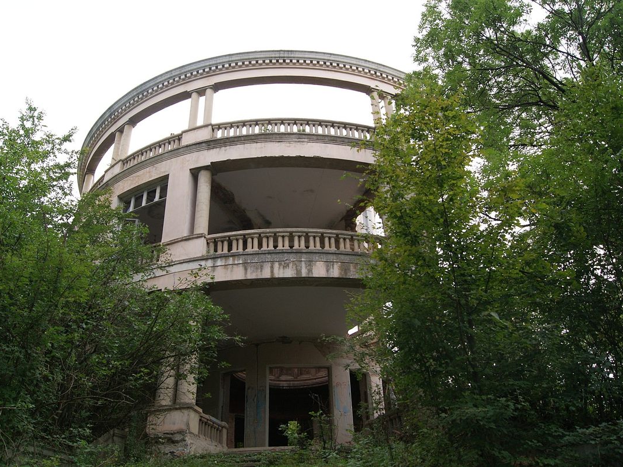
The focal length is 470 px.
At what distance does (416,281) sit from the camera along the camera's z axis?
219 inches

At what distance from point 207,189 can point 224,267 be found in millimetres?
3009

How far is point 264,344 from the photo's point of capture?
53.3ft

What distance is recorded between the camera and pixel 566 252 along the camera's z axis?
5.83 m

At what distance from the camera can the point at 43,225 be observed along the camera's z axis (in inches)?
321

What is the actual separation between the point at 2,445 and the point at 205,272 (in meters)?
6.51

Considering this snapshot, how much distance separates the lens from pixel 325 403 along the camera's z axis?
17.6m

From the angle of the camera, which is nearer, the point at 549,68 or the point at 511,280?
the point at 511,280

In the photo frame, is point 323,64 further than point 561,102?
Yes

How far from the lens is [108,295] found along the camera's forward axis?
27.4 ft

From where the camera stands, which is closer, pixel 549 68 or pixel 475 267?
pixel 475 267

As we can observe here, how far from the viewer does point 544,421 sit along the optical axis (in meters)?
5.63

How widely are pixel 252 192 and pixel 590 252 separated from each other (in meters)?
11.9

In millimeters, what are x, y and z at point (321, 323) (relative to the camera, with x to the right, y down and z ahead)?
(314, 2888, 15327)

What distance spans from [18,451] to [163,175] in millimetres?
10002

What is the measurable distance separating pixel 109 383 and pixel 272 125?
9.22m

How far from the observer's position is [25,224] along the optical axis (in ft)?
22.9

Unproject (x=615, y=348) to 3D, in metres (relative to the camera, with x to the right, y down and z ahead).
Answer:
(3.45, 1.30, 5.49)

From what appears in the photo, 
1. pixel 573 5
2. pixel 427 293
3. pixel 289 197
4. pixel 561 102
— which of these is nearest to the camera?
pixel 427 293

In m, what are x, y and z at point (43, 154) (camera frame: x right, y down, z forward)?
(-5.31, -1.56, 9.26)

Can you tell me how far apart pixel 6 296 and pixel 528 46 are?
10807mm

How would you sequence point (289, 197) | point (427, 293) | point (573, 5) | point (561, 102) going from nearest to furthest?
1. point (427, 293)
2. point (561, 102)
3. point (573, 5)
4. point (289, 197)

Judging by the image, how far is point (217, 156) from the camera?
14280mm
